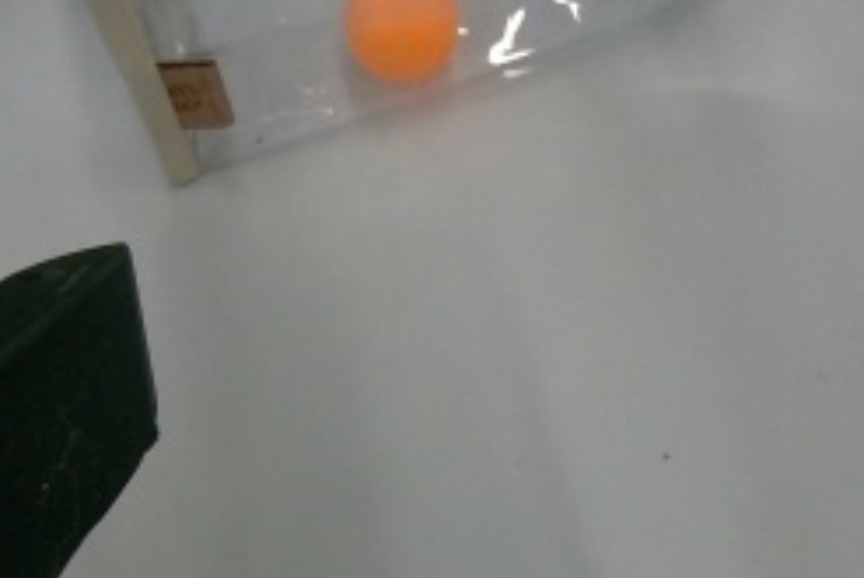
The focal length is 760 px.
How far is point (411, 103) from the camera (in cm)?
28.2
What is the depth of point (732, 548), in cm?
23.5
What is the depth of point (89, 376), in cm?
7.5
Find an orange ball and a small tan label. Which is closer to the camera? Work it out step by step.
Orange ball: pixel (404, 22), depth ~ 27.1 cm
Small tan label: pixel (190, 78), depth ~ 23.2 cm
Compare the depths: 23.2 < 27.1
Closer to the camera: small tan label
